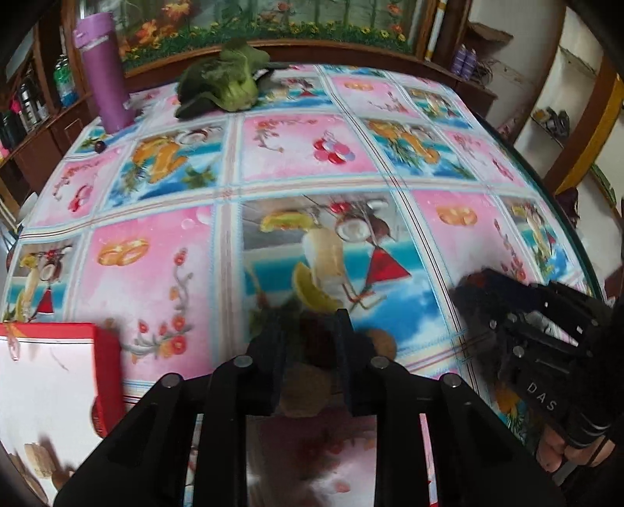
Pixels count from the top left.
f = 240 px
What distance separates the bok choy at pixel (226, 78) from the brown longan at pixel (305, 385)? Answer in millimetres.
302mm

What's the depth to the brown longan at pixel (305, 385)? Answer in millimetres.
97mm

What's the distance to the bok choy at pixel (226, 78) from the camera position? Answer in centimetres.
20.8cm

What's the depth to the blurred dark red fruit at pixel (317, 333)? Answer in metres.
0.130m

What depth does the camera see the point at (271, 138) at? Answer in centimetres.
22.6cm

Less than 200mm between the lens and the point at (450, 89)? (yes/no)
no

